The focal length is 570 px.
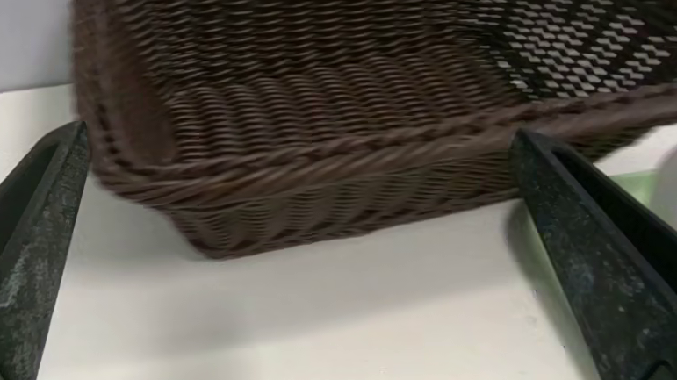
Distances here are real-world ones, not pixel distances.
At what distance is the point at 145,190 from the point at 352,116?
7.18 inches

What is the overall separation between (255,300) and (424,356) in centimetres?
8.3

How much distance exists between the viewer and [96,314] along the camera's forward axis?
0.886ft

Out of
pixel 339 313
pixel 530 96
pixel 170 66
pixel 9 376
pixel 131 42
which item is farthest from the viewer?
pixel 530 96

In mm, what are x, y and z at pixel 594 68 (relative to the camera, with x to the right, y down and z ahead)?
(142, -69, 338)

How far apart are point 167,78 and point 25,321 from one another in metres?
0.294

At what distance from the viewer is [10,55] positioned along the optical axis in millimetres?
357

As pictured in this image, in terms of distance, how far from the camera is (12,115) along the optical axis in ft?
1.189

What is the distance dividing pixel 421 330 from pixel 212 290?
104 mm

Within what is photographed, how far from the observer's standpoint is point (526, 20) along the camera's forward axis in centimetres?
37.8

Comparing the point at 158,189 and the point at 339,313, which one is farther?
the point at 339,313

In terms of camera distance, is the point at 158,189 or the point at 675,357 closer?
the point at 675,357

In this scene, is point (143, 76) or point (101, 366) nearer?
point (101, 366)

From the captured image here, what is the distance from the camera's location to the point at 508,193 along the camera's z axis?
329 mm

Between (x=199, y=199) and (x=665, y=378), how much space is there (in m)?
0.153

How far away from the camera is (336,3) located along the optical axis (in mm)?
366

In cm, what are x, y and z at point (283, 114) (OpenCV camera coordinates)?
(-3.6, -4.8, 35.4)

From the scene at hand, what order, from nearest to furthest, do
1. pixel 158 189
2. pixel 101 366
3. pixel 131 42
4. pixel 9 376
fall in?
pixel 9 376 → pixel 158 189 → pixel 101 366 → pixel 131 42

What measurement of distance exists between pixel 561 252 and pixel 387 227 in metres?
0.212

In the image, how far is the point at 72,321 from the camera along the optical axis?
26.7cm

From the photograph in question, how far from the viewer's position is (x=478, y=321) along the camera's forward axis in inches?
11.26

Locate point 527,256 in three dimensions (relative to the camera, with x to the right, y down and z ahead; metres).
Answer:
(0.096, 0.034, 0.314)

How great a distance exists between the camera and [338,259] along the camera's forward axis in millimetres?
304
